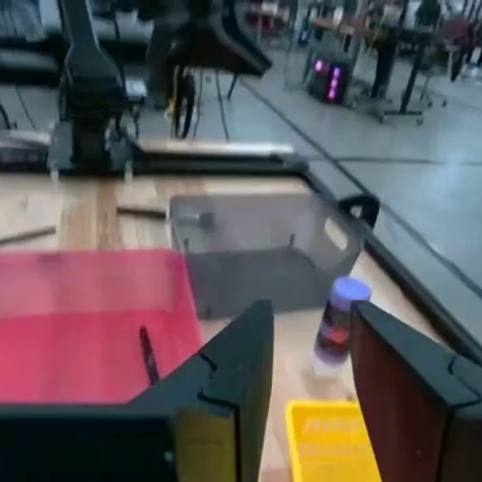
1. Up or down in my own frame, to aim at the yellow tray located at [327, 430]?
down
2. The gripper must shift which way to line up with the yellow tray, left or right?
right
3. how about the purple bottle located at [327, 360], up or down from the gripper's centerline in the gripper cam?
down
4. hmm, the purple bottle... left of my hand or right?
right
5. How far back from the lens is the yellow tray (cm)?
31.8
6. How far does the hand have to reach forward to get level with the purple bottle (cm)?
23.5
